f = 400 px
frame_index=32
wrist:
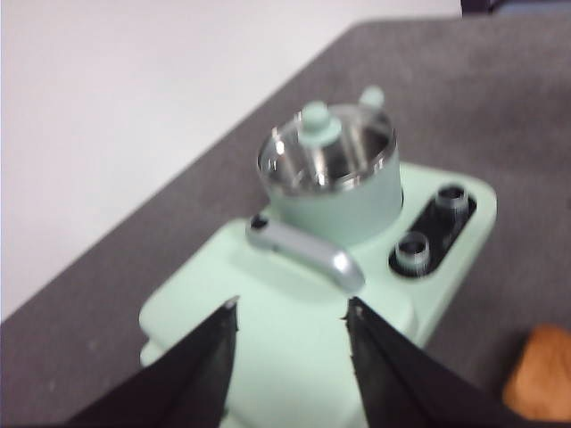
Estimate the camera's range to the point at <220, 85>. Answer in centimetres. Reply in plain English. From the viewpoint of this photo, the point at <220, 85> is 82.8 centimetres away.
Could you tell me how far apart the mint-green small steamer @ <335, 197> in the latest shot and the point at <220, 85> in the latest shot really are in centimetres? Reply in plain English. Straight-line distance, the mint-green small steamer @ <335, 197> in the latest shot to the point at <220, 85> in the latest shot: 52.5 centimetres.
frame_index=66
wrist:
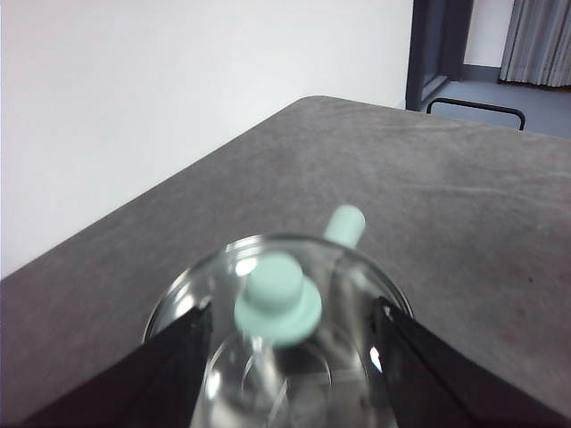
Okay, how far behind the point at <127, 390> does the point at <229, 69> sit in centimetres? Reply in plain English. How much farther the point at <229, 69> is than the point at <127, 390> from the camera: 65.0 centimetres.
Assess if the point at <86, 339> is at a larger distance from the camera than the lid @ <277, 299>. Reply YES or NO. YES.
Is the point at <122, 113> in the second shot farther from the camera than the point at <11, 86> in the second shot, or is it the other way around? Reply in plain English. Of the point at <122, 113> in the second shot and the point at <11, 86> in the second shot, the one farther from the camera is the point at <122, 113> in the second shot.
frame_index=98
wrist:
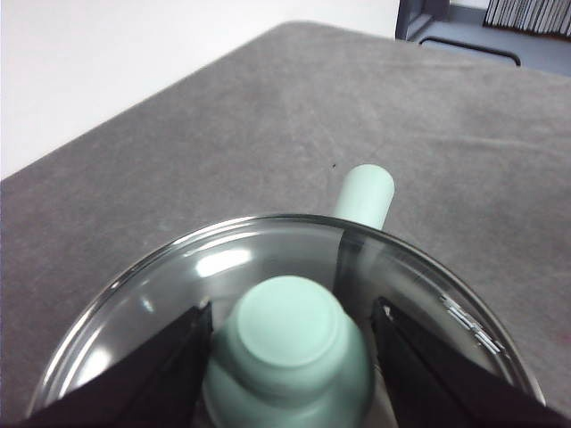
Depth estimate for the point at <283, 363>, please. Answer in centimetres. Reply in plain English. Seen from the camera, the point at <283, 363> lies at a depth of 9.7 centimetres.
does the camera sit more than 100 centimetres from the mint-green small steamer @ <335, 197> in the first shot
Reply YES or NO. NO.
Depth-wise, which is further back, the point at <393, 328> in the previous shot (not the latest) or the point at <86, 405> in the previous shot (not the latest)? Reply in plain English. Of the point at <393, 328> in the previous shot (not the latest) and the point at <86, 405> in the previous shot (not the latest), the one sitting further away is the point at <393, 328> in the previous shot (not the latest).
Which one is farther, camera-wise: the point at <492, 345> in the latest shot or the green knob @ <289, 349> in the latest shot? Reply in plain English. Comparing the point at <492, 345> in the latest shot with the green knob @ <289, 349> in the latest shot, the object at greater depth is the point at <492, 345> in the latest shot.
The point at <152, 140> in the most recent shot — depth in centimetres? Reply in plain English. The point at <152, 140> in the most recent shot is at a depth of 48.8 centimetres.
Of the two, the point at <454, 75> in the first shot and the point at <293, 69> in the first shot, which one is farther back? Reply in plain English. Comparing the point at <293, 69> in the first shot and the point at <454, 75> in the first shot, the more distant object is the point at <293, 69> in the first shot.
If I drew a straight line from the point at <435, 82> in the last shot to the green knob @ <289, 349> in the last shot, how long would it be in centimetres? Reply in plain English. In the real scene, the point at <435, 82> in the last shot and the green knob @ <289, 349> in the last shot are separated by 57.7 centimetres, point to point.
